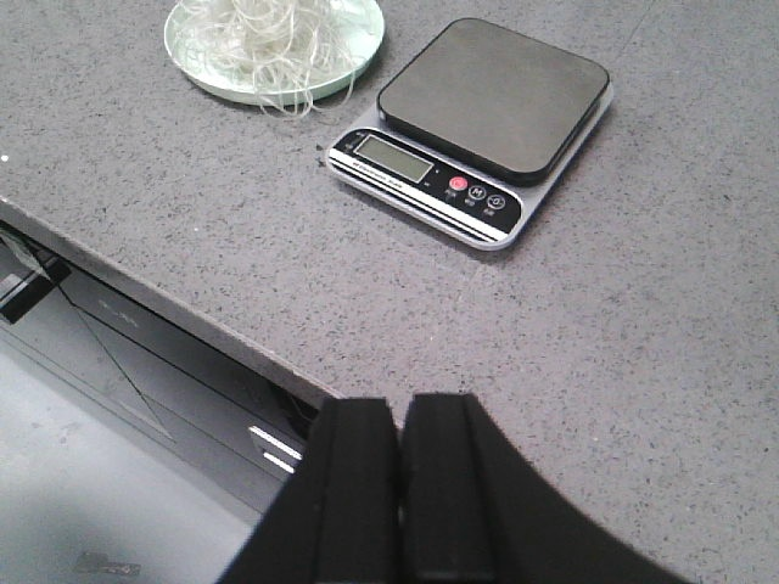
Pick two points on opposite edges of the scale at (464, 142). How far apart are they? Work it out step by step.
True size ~ 14.1 cm
Opposite edges: (400, 73), (554, 181)
Size in the image = sqrt((554 - 400)**2 + (181 - 73)**2) = 188 px
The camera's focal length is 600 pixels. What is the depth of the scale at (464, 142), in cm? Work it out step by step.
Distance from the camera = focal length * true size / size in the image = 600 * 14.1 / 188 = 45.0 cm
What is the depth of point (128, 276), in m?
0.386
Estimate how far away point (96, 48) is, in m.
0.518
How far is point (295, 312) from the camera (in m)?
0.370
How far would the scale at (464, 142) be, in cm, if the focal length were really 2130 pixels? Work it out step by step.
Distance from the camera = focal length * true size / size in the image = 2130 * 14.1 / 188 = 159.8 cm
